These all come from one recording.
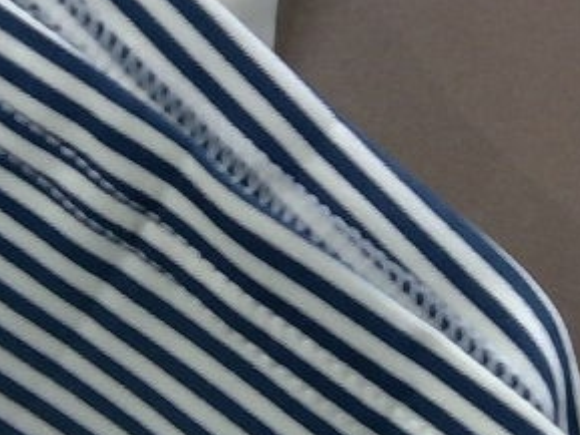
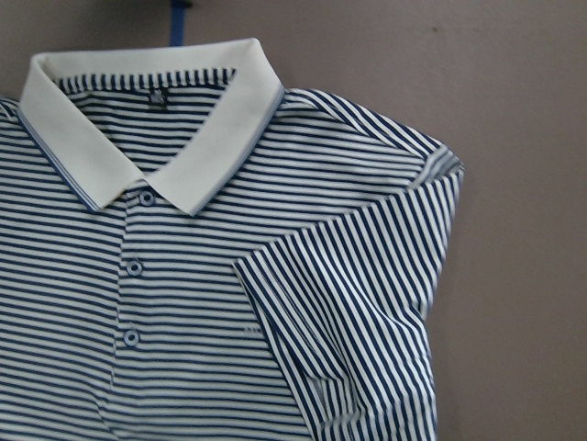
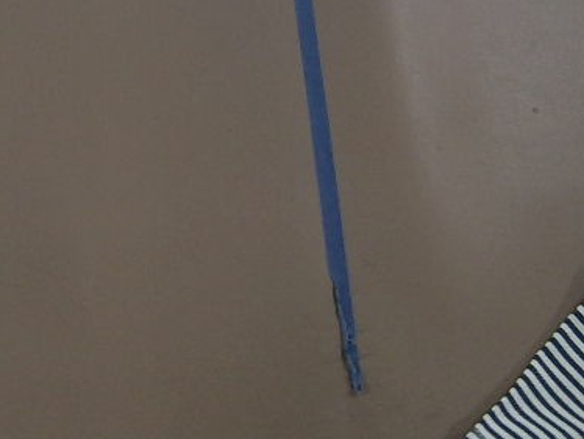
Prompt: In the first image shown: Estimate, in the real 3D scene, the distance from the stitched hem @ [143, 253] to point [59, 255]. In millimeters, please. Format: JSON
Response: {"estimate_mm": 14}

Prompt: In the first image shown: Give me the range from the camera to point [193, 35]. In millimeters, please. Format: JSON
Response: {"estimate_mm": 152}

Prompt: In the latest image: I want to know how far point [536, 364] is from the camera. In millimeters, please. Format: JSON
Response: {"estimate_mm": 361}

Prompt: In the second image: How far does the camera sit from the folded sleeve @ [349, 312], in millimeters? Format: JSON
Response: {"estimate_mm": 279}

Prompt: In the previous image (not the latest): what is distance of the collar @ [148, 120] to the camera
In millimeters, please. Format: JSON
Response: {"estimate_mm": 310}

